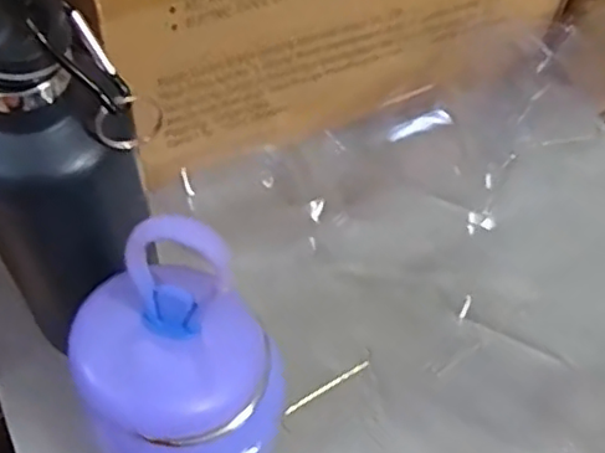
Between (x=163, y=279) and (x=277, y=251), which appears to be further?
(x=277, y=251)

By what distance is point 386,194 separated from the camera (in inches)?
17.72

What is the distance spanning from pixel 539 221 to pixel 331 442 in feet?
0.603

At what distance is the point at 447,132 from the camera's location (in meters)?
0.467

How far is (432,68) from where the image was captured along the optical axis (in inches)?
18.17

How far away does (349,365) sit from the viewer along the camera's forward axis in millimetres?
399

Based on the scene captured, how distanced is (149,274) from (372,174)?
264 mm

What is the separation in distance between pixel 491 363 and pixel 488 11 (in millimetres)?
201

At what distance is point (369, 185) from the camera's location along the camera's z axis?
17.79 inches

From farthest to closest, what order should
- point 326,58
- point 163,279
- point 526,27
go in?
point 526,27, point 326,58, point 163,279

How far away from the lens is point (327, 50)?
41.9cm

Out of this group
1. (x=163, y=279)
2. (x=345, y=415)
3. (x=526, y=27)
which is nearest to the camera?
(x=163, y=279)

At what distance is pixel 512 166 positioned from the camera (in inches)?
18.37

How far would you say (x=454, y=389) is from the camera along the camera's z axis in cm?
39.1

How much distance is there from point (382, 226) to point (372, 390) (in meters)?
0.100

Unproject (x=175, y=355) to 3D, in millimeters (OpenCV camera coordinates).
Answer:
(-37, 38, 217)

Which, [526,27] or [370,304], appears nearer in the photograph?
[370,304]

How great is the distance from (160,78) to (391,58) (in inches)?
5.59

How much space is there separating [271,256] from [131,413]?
0.700ft

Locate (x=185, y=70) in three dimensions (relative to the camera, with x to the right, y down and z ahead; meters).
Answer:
(-0.060, -0.080, 0.381)

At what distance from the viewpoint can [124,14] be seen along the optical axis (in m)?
0.335

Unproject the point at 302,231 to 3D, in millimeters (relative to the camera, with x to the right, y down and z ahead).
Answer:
(0, 3, 433)
